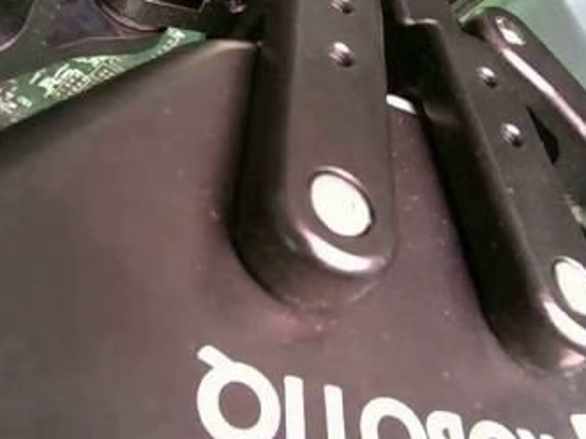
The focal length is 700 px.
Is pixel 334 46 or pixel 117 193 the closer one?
pixel 117 193

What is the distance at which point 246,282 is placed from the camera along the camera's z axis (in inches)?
2.75

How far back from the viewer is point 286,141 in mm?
73

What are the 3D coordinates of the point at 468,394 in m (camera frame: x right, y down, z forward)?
(0.018, 0.018, 0.074)

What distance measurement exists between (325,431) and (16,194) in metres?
0.035

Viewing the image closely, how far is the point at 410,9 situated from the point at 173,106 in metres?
0.053

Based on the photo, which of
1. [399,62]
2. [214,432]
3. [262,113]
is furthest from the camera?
[399,62]

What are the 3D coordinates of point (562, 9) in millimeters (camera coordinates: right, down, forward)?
(78, -61, 197)

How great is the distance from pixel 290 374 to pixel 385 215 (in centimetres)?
2.0

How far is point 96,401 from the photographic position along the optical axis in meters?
0.056

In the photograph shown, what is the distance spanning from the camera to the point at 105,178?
2.73 inches

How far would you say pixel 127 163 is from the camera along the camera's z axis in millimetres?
72

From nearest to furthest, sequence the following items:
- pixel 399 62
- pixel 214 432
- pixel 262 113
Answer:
pixel 214 432 → pixel 262 113 → pixel 399 62

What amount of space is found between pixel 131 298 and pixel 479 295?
4.2 centimetres

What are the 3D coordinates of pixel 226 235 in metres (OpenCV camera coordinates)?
(-0.007, 0.002, 0.072)

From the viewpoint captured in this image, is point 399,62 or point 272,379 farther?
point 399,62

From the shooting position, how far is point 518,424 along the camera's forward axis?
7.5cm

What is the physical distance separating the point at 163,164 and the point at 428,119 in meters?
0.045

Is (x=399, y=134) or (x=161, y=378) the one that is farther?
(x=399, y=134)

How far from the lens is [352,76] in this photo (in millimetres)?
89

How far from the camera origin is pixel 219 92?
8.5cm

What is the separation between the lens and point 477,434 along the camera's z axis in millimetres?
72
